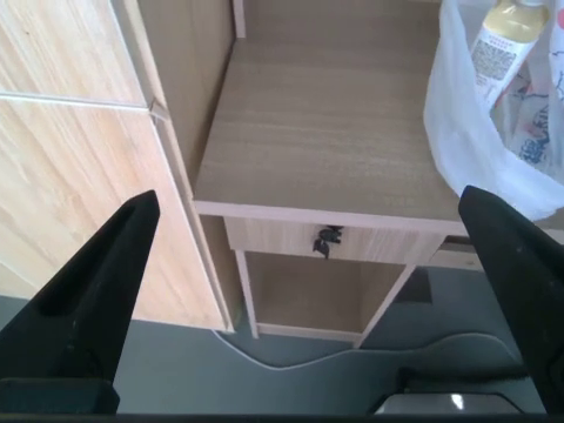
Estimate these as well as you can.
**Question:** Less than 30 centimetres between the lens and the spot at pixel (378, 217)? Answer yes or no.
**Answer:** No.

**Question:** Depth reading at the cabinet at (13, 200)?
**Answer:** 58.3 centimetres.

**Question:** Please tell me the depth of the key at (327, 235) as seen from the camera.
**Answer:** 51.0 centimetres.

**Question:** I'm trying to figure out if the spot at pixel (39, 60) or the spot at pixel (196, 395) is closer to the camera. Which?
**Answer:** The spot at pixel (39, 60).

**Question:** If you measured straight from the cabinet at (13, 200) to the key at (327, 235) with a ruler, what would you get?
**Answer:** 47.6 centimetres.

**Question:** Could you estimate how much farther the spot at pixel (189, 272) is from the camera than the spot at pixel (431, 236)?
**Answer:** 20.5 centimetres.

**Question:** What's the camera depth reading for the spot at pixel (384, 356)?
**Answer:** 107.7 centimetres.

